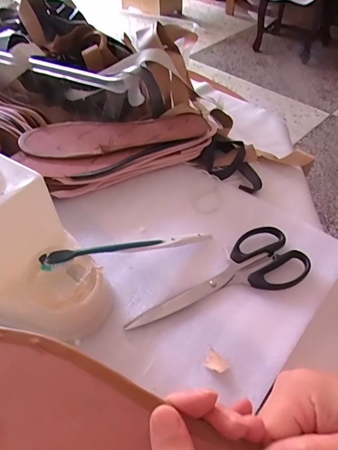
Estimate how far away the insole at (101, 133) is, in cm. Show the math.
Edges: (19, 144), (208, 128)
Physical span ≈ 26.4 cm
Apparent span = √((208 − 19)² + (144 − 128)²) = 190 px
Focal length ≈ 350 px
Depth = focal length × physical span ÷ apparent span = 350 × 26.4 ÷ 190 = 48.6 cm
